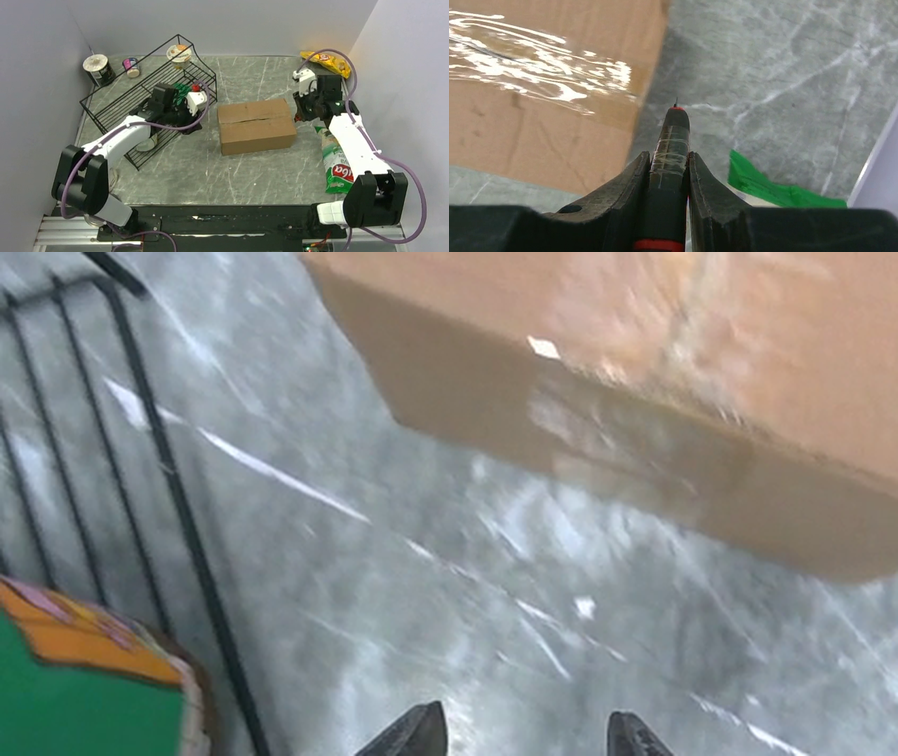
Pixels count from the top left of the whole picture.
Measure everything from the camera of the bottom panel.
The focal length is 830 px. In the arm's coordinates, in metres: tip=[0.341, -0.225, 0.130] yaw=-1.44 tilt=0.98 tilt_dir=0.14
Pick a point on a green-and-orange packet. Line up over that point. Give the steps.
Green-and-orange packet: pixel (31, 731)
Going straight down, the gripper lands at: (549, 722)
Error right in the image: about -0.100 m
Error up in the image: about -0.002 m
Image right, in the arm's axes = (cos(yaw), sin(yaw)) = (cos(-1.44), sin(-1.44)) = (0.130, -0.991)
Image up, in the arm's axes = (-sin(yaw), cos(yaw)) = (0.991, 0.130)
Move = error right * image right + error up * image up = -0.100 * (0.130, -0.991) + (-0.002) * (0.991, 0.130) = (-0.015, 0.099) m
New position = tip + move = (0.341, -0.225) + (-0.015, 0.099) = (0.326, -0.126) m
Length of the move = sqrt((-0.015)^2 + 0.099^2) = 0.100 m
Lined up to begin with (within 0.02 m)? 0.100 >= 0.02, so no
